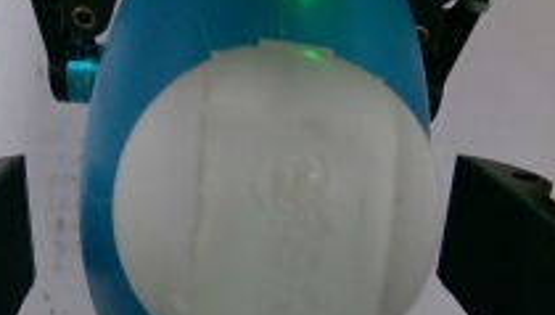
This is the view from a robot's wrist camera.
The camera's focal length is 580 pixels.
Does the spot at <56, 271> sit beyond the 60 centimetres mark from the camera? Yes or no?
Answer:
no
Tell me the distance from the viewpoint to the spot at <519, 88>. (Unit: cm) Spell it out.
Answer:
thirty centimetres
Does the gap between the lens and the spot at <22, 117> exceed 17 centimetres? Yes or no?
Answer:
yes
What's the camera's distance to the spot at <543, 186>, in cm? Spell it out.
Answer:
ten centimetres
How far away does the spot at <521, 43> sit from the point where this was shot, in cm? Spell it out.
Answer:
thirty centimetres
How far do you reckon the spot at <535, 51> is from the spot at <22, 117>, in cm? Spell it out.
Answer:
twenty-five centimetres
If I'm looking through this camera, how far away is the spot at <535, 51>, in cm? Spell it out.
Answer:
thirty centimetres
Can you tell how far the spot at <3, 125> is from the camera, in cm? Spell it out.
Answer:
twenty-seven centimetres
